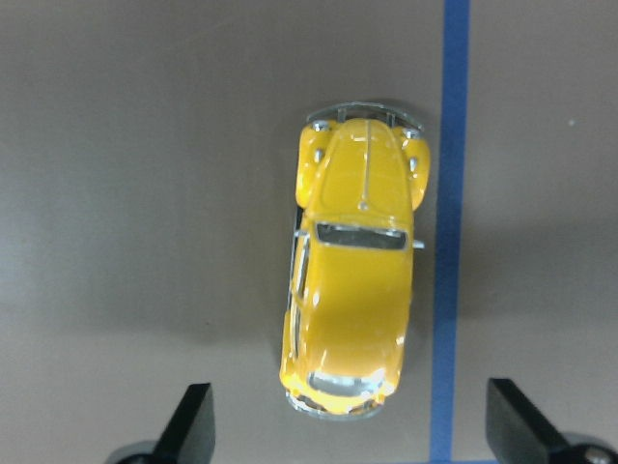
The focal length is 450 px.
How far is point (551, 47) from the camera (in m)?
0.17
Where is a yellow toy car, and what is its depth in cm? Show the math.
Pixel: (363, 152)
Endpoints: (292, 255), (412, 265)
Apparent size = √((412 - 292)² + (265 - 255)²) = 120 px
Real size ≈ 4.1 cm
Distance from the camera = focal length · real size / apparent size = 450 · 4.1 / 120 = 15.4 cm
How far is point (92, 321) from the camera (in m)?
0.19
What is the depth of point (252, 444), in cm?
20.0
